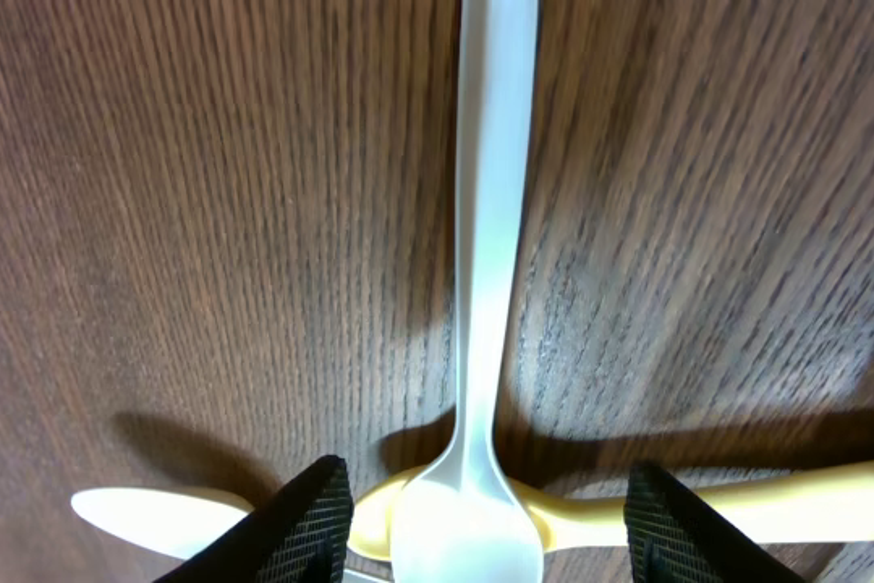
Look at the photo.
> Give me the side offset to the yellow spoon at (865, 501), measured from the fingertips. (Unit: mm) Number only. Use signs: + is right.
+65
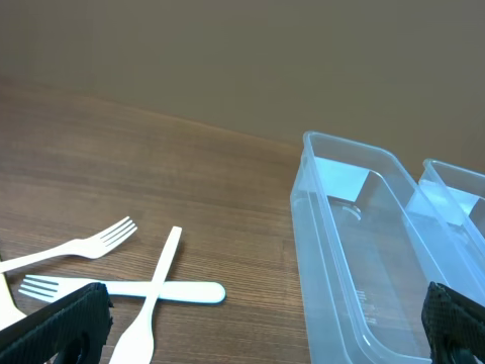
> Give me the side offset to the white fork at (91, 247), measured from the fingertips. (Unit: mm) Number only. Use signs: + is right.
-164
